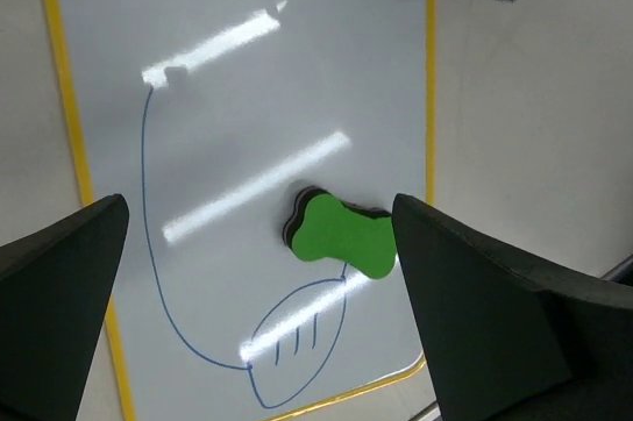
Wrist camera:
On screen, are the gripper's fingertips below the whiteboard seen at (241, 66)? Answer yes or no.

yes

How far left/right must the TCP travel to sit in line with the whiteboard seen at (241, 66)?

left: 1.1 cm

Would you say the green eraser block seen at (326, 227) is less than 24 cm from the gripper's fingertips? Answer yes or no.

yes

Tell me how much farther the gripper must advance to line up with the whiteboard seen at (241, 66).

10.7 cm

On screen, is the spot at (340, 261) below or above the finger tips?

below

